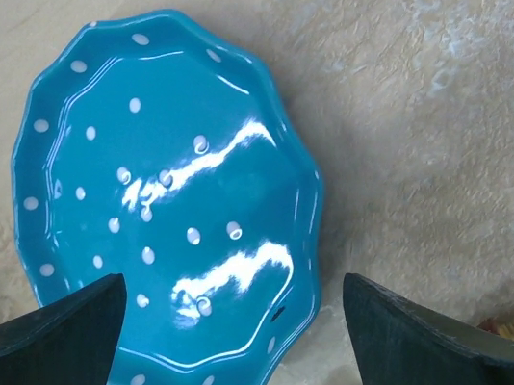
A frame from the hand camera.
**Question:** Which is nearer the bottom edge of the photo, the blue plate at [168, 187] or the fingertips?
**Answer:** The fingertips are nearer the bottom of the photo than the blue plate at [168, 187].

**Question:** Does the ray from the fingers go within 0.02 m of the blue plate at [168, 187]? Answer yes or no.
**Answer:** no

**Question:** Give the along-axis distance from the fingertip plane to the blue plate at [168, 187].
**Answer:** Around 0.070 m forward.

